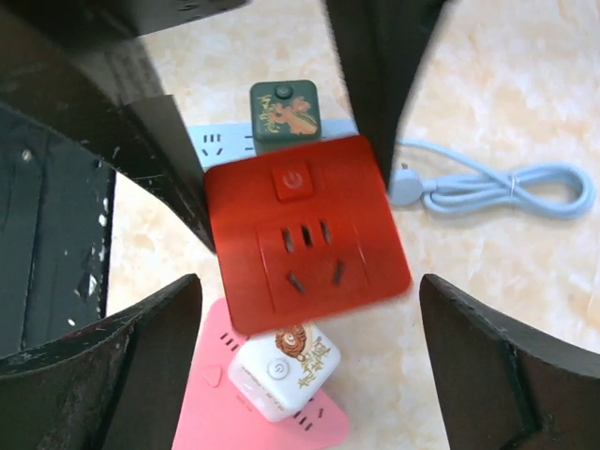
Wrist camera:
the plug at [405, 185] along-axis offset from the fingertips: 7.8 inches
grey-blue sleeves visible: NO
